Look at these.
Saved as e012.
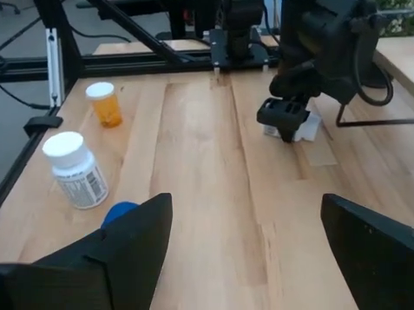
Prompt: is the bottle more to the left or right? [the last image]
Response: left

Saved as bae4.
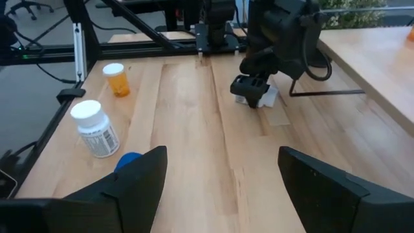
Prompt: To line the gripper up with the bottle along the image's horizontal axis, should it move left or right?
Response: left

